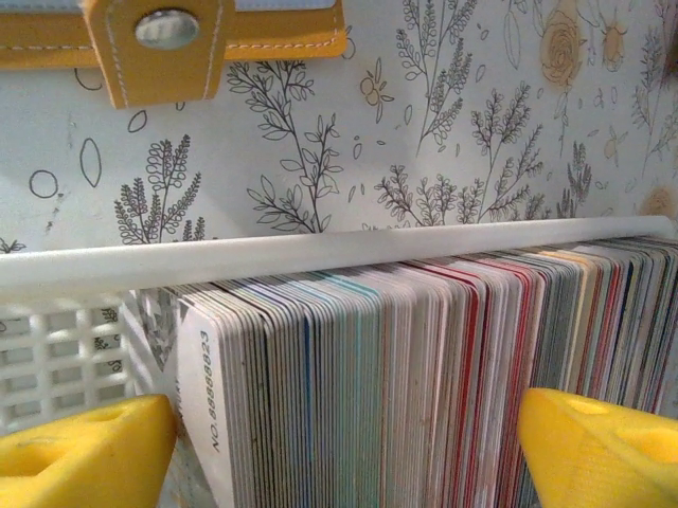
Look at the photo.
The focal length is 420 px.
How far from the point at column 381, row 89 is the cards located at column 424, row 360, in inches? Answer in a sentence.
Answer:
The distance separating the cards located at column 424, row 360 and the point at column 381, row 89 is roughly 3.5 inches.
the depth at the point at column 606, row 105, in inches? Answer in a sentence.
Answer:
The camera depth at the point at column 606, row 105 is 7.8 inches.
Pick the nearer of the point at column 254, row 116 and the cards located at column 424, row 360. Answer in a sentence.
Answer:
Of the two, the point at column 254, row 116 and the cards located at column 424, row 360, the one nearest the camera is the cards located at column 424, row 360.
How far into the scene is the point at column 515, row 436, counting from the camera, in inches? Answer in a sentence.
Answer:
The distance between the lens and the point at column 515, row 436 is 4.7 inches.
